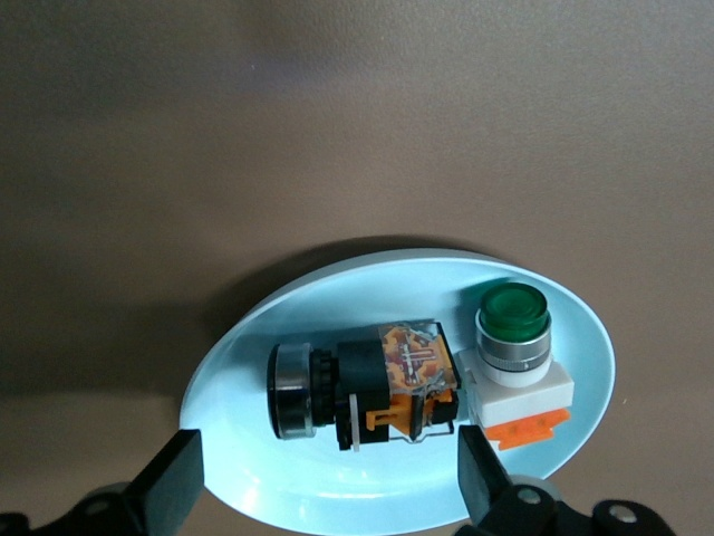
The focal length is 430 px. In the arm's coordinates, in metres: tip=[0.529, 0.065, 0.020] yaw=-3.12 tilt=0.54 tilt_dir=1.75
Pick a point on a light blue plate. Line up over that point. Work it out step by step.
Light blue plate: pixel (306, 486)
Going straight down, the gripper lands at: (330, 378)
Offset right in the picture ≈ -0.018 m
Offset up in the picture ≈ -0.076 m
Picture right, in the arm's axes = (cos(yaw), sin(yaw)) = (cos(-3.12), sin(-3.12)) = (-1.000, -0.022)
Picture up, in the arm's axes = (-sin(yaw), cos(yaw)) = (0.022, -1.000)
Move = offset right × picture right + offset up × picture up = -0.018 × (-1.000, -0.022) + (-0.076) × (0.022, -1.000) = (0.016, 0.076) m
Goal = tip + move = (0.529, 0.065) + (0.016, 0.076) = (0.545, 0.141) m
Length of the move = √(0.016² + 0.076²) = 0.078 m
Already lined up (within 0.02 m)? 0.078 ≥ 0.02, so no
